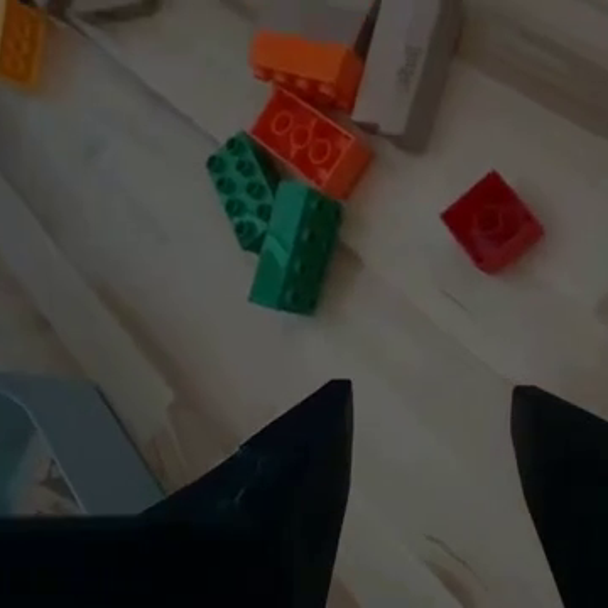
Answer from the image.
narrower than 2cm, the orange brick at pixel x=320, y=149?
Answer: No.
Does the small red brick at pixel x=495, y=228 measure less than 1cm from side to side?
Answer: No.
How far apart, point to point, are the orange brick at pixel x=320, y=149 and the small red brick at pixel x=495, y=228? No need to be exact.
Answer: ~11cm.
